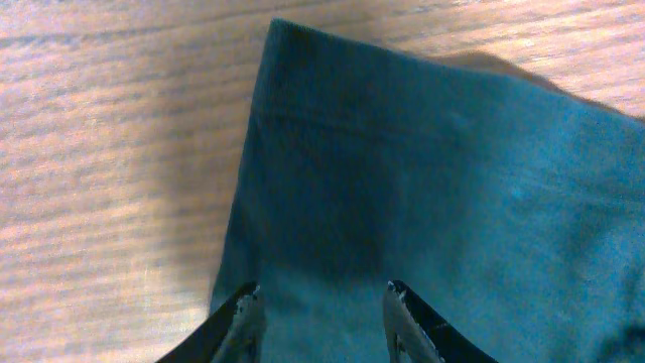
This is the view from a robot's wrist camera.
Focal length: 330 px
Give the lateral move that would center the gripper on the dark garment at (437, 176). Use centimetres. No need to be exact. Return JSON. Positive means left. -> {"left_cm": -4}
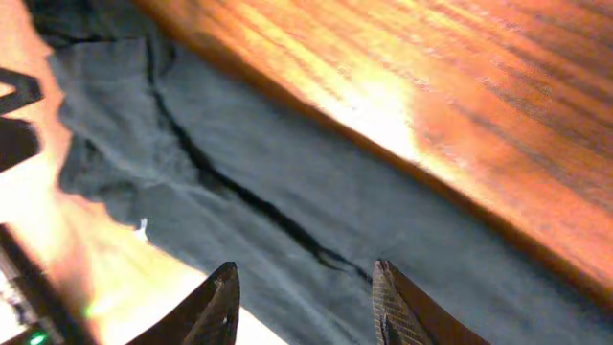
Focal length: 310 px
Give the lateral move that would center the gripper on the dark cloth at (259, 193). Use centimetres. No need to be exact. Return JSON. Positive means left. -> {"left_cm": 3}
